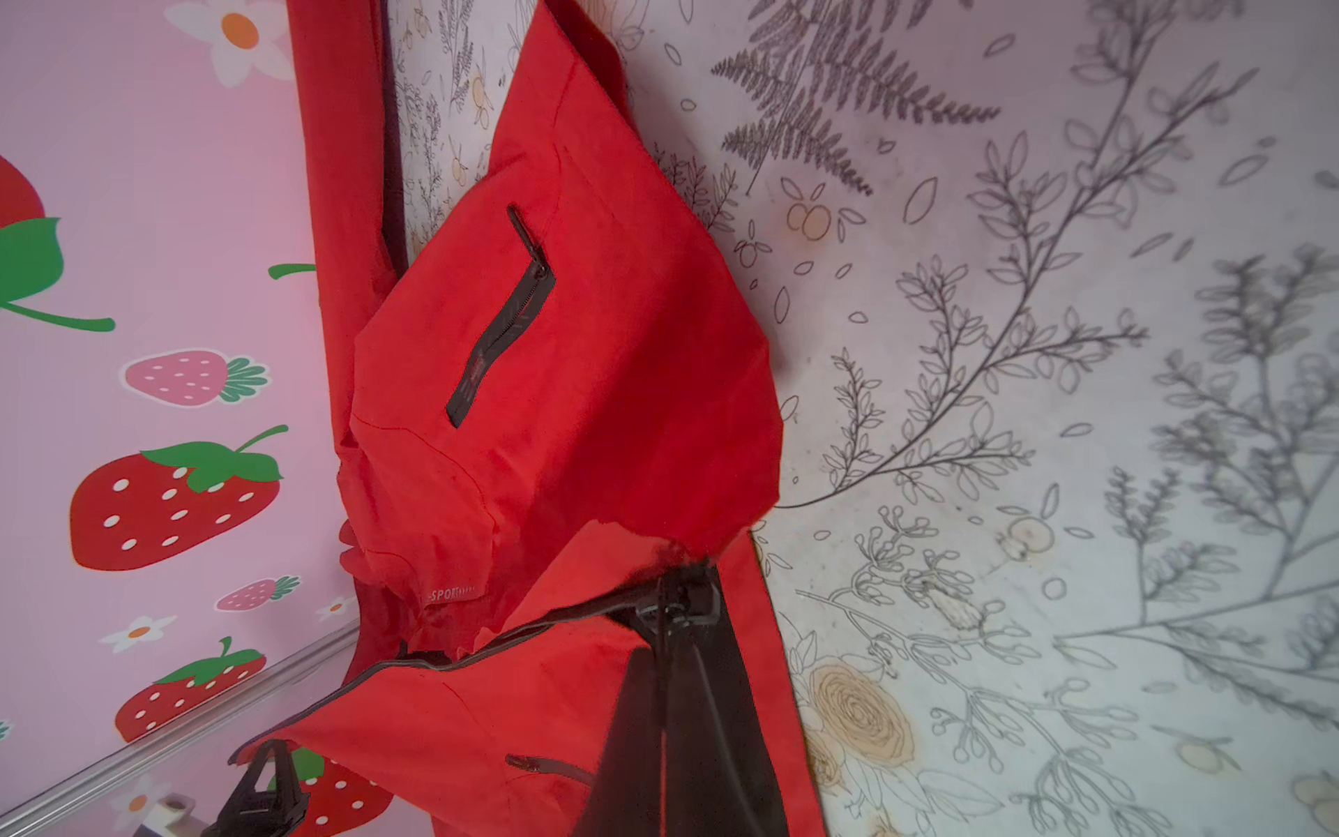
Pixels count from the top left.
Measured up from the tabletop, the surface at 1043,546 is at 0.00 m.
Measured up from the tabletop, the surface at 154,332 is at 0.15 m.
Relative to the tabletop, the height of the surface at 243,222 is 0.07 m.
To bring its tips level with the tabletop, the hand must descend 0.09 m.
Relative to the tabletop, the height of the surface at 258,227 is 0.06 m.
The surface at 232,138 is 0.07 m above the tabletop.
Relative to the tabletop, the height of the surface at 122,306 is 0.16 m.
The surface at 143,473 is 0.20 m above the tabletop.
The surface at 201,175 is 0.09 m above the tabletop.
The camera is 0.13 m above the tabletop.
